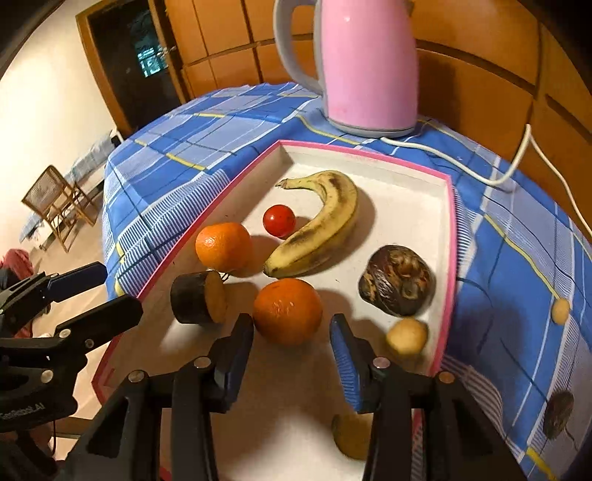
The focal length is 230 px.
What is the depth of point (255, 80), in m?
0.61
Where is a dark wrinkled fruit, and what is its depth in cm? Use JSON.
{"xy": [402, 281], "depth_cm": 12.1}
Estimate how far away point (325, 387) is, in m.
0.12
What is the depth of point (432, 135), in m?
0.26
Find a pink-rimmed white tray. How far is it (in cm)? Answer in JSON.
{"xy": [450, 237], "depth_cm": 13.4}
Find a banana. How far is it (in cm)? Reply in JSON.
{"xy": [322, 226], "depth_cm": 15.1}
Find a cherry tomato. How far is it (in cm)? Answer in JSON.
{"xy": [279, 221], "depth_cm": 17.0}
